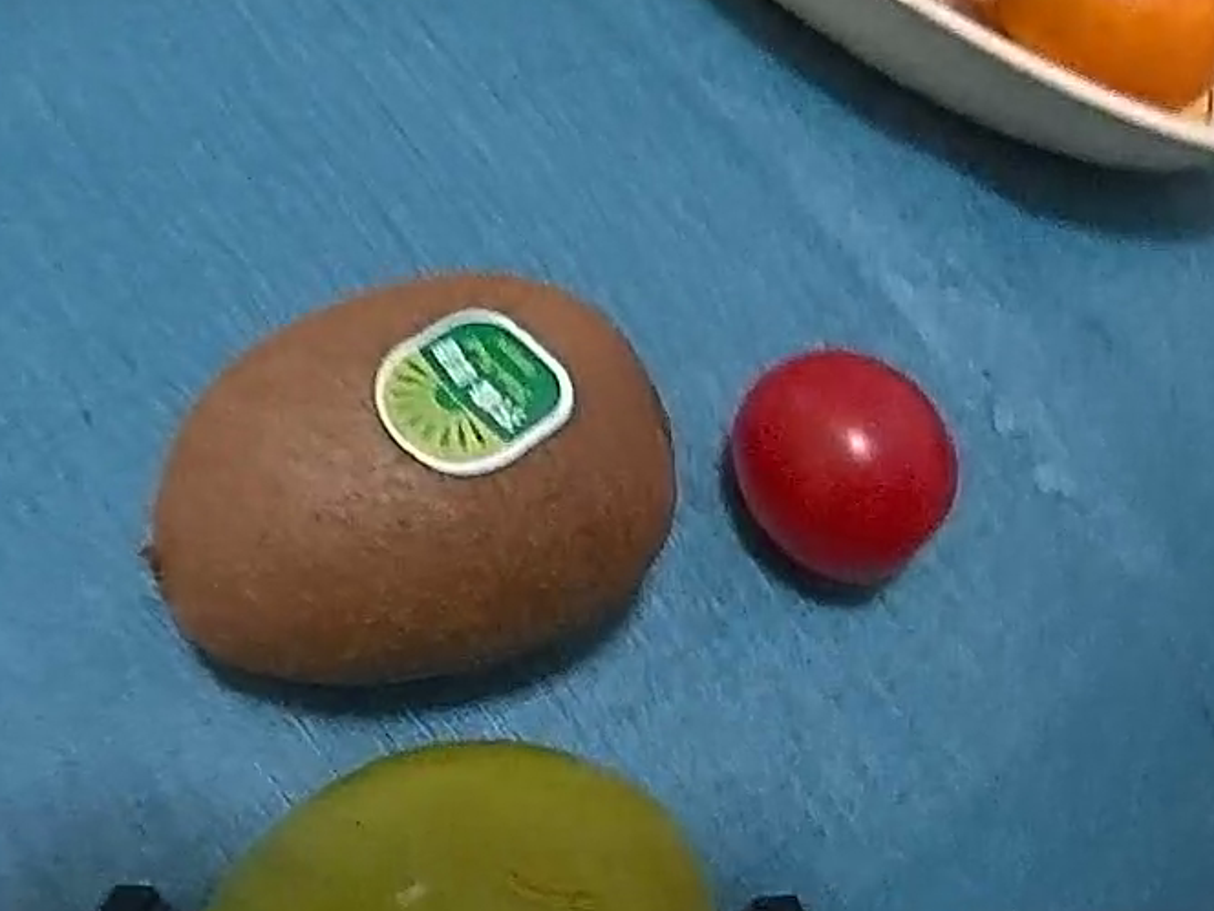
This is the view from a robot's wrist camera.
need width of the red tomato @ <836, 441>
Measure in cm. Just the number.
3

What's the z-distance of the cream oval bowl from the camera? Measure in cm. Just the number.
18

What is the true 3D distance from the red tomato @ <836, 441> to the green sticker @ <470, 392>? Measure in cm. Just the number.
5

